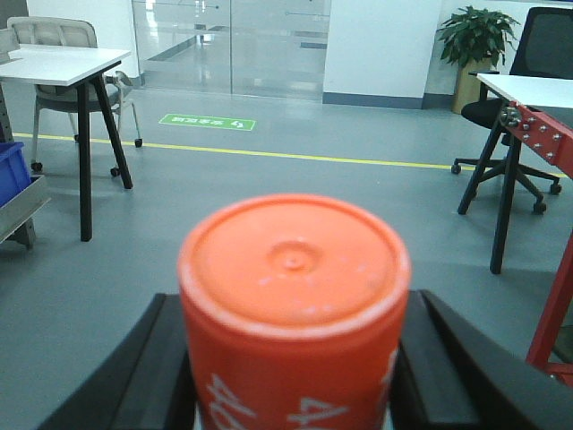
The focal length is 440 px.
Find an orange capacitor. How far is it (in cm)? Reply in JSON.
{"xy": [294, 278], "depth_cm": 7.8}
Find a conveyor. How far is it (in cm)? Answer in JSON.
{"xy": [539, 133], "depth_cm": 120.1}
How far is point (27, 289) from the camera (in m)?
1.717
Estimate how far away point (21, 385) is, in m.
1.327
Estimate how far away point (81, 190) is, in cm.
197.4
